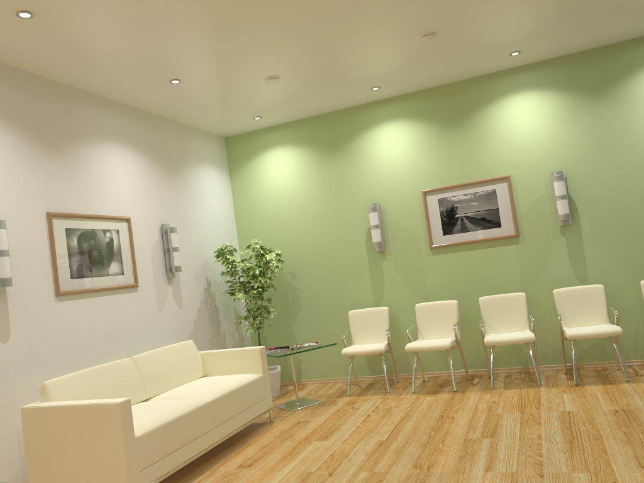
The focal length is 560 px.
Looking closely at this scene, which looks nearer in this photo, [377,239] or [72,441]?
[72,441]

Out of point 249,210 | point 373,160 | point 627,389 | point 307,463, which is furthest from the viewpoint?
point 249,210

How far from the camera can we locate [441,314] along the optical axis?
6.26 m

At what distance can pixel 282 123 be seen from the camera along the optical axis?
721cm

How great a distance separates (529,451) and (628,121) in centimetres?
379

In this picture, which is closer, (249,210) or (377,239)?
(377,239)

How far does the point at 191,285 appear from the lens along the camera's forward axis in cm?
631

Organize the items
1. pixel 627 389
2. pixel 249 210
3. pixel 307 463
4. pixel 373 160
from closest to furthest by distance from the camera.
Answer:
pixel 307 463
pixel 627 389
pixel 373 160
pixel 249 210

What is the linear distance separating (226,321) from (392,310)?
204 cm

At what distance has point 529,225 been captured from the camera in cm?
614

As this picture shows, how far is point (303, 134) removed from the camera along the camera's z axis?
7.11 m

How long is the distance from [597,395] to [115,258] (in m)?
4.52

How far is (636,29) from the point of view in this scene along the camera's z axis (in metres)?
5.53

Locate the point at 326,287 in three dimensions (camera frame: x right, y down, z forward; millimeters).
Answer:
(51, 572, 6999)

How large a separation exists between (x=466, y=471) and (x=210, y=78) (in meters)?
4.01

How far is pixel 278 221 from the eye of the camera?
723 cm

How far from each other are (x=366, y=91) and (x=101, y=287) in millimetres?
3533

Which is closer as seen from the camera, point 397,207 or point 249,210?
point 397,207

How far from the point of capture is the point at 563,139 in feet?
19.7

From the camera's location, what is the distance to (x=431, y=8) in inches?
175

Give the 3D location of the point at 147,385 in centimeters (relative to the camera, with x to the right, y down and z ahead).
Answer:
(-150, 124, 481)

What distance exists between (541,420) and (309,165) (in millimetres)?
4043

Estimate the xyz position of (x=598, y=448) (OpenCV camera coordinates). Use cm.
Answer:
(182, 136, 368)
